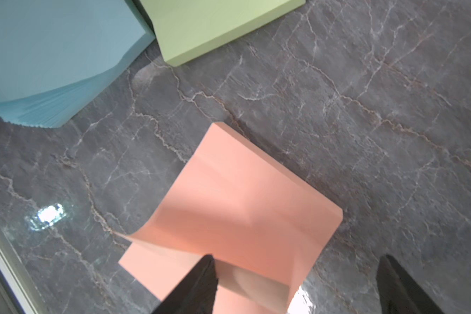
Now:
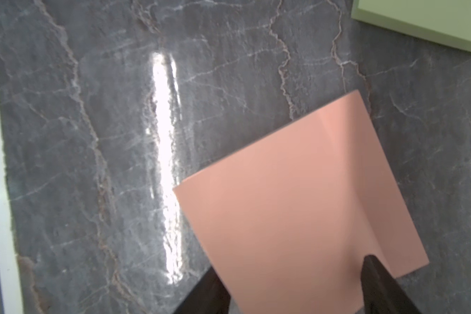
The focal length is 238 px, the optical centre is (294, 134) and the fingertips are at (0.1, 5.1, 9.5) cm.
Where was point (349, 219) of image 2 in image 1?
[254, 212]
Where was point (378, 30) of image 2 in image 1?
[202, 58]
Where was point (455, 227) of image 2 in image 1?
[358, 155]
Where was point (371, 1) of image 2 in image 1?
[175, 47]
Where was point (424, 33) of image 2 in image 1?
[228, 36]
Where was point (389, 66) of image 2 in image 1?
[225, 75]
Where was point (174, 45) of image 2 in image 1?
[89, 165]
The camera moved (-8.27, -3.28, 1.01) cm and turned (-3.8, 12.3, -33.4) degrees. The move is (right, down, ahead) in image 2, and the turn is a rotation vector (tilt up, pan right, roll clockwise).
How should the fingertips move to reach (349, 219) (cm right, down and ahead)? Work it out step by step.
Match in image 1: (254, 212)
Lens distortion: small
Corrected for the turn = (254, 212) rotated by (3.8, -12.3, 33.4) degrees = (167, 149)
Parallax in x = 167 − 349 = -182 px
Pixels from centre = 167 − 294 = -127 px
Depth = (focal length × move right − pixels from centre × move ahead) / parallax = (238 × (-8.27) − (-127) × 1.01) / (-182) = (-1968.26 − (-128.27)) / (-182) = -1839.99 / (-182) = 10.1 cm
Right of the camera ≈ 2.3 cm
Down from the camera ≈ 3.4 cm
From the fingertips = (right, down, depth) − fingertips = (2.3, 3.4, 10.1) − (0.1, 5.1, 9.5) = (2.2, -1.7, 0.6) cm
Would the fingertips close on that exact spot? maybe
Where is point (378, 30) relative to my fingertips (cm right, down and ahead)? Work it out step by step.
Match in image 1: (202, 58)
Lens distortion: small
Corrected for the turn = (202, 58) rotated by (3.8, -12.3, 33.4) degrees = (208, -26)
Parallax in x = 208 − 378 = -170 px
Pixels from centre = 208 − 294 = -86 px
Depth = (focal length × move right − pixels from centre × move ahead) / parallax = (238 × (-8.27) − (-86) × 1.01) / (-170) = (-1968.26 − (-86.86)) / (-170) = -1881.4 / (-170) = 11.1 cm
Right of the camera ≈ 3.9 cm
Down from the camera ≈ -4.5 cm
From the fingertips = (right, down, depth) − fingertips = (3.9, -4.5, 11.1) − (0.1, 5.1, 9.5) = (3.8, -9.6, 1.6) cm
Would the fingertips close on that exact spot? no
